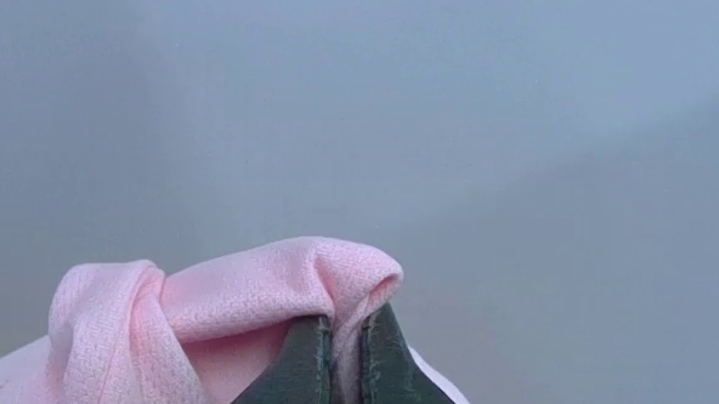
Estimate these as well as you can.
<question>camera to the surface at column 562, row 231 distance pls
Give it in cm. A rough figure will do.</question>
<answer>76</answer>
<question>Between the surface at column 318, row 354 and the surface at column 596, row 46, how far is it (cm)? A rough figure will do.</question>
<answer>59</answer>
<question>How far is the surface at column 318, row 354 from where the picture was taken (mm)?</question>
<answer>112</answer>
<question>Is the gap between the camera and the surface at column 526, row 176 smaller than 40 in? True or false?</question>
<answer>True</answer>
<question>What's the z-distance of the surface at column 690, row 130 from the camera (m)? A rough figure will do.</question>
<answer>0.72</answer>
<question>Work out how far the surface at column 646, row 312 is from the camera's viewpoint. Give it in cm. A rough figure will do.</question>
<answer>85</answer>
